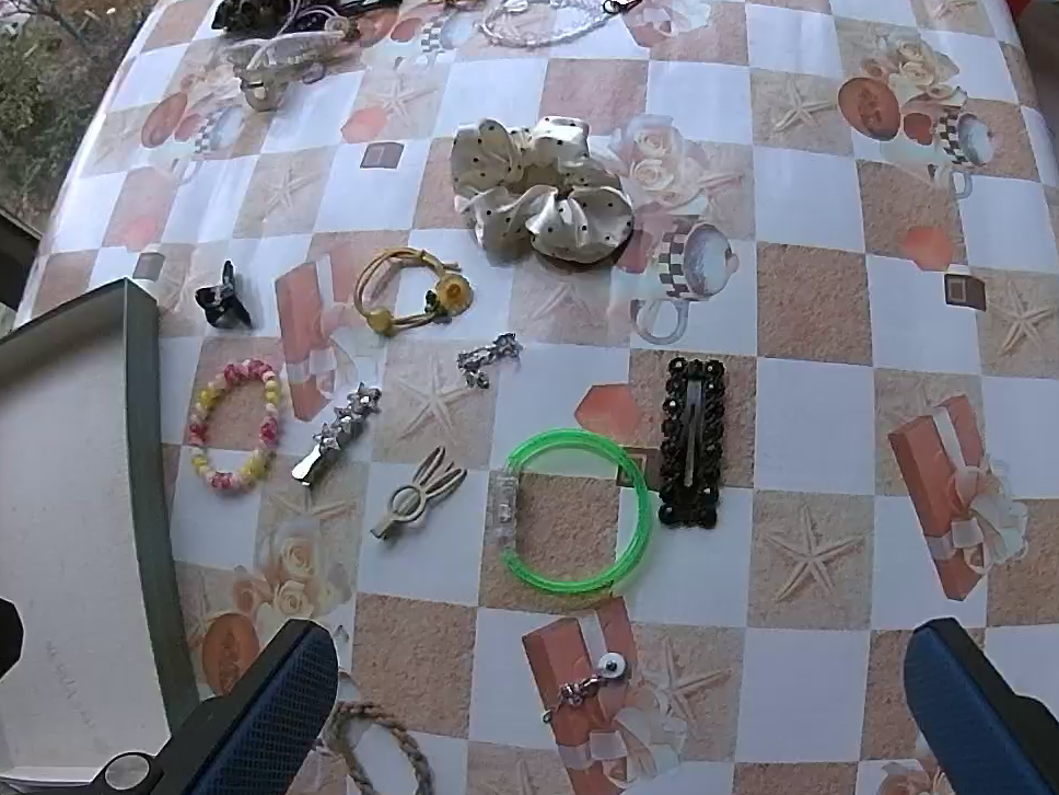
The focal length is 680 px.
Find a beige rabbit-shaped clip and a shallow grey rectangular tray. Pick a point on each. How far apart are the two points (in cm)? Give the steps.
Beige rabbit-shaped clip: pixel (431, 481), depth ≈ 32.2 cm
Shallow grey rectangular tray: pixel (55, 500), depth ≈ 32.0 cm
Offset in the image plane ≈ 27.2 cm
Depth offset = 32.2 - 32.0 = 0.2 cm
Total distance = √(offset in the image plane² + depth offset²) = √(27.2² + 0.2²) = 27.2 cm
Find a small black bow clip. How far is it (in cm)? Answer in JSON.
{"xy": [219, 302], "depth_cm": 33.5}
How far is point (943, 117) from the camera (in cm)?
36.3
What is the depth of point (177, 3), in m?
0.420
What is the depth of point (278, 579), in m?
0.315
